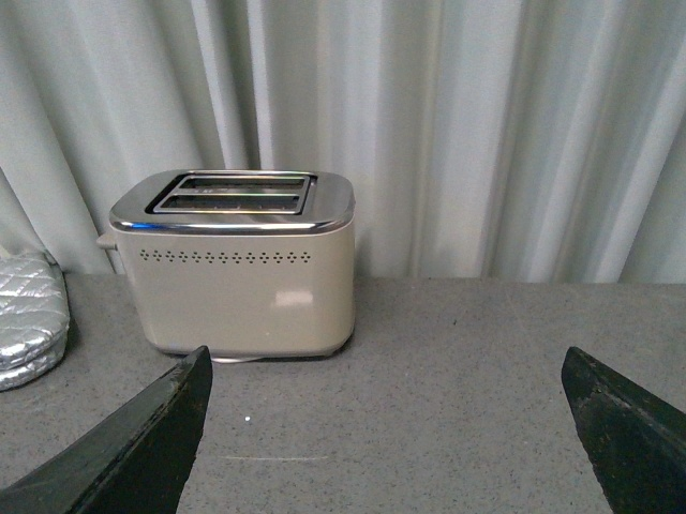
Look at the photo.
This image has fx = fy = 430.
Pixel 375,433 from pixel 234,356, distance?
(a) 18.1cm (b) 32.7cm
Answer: a
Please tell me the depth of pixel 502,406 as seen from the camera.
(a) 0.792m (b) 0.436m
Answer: b
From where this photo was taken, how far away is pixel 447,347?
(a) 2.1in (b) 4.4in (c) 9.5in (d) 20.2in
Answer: d
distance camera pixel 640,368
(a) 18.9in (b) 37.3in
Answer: a
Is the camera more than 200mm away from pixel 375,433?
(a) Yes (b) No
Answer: a
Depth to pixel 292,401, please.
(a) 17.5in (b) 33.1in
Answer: a
